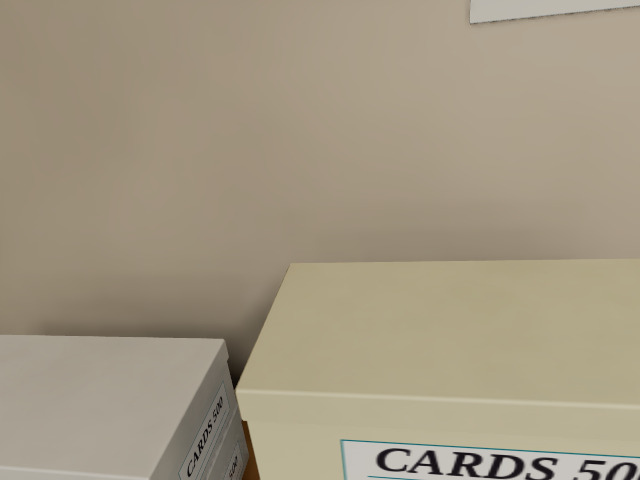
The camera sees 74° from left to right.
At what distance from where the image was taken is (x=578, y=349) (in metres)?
0.160

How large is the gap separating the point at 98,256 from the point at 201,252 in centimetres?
9.1

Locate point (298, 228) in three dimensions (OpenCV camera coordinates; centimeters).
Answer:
(-1.6, -0.8, 31.5)

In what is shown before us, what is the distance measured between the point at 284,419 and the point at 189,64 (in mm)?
226

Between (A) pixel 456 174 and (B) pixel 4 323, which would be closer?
(A) pixel 456 174

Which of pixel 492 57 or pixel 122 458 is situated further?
pixel 492 57

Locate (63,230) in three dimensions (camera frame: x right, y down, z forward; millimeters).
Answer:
(-209, -8, 347)

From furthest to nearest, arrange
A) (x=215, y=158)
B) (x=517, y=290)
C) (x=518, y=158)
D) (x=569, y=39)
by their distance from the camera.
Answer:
(x=215, y=158) > (x=518, y=158) > (x=569, y=39) > (x=517, y=290)

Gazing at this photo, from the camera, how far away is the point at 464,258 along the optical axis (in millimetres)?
306

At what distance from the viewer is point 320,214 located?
1.010ft

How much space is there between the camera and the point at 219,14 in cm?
26.1

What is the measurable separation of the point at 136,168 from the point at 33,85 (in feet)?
0.285

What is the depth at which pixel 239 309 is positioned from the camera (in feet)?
1.167

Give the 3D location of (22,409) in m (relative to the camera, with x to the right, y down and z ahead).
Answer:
(-0.165, 0.094, 0.237)

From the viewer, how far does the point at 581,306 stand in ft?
0.603

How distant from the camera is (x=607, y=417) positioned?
0.138 metres

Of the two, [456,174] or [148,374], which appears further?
[456,174]

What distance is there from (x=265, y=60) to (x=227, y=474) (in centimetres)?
26.9

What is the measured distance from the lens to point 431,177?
0.284 metres

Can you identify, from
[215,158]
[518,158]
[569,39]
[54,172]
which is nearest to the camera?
[569,39]

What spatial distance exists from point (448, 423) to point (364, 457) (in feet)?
0.124

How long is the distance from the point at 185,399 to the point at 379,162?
0.186m

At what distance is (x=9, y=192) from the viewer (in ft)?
1.113
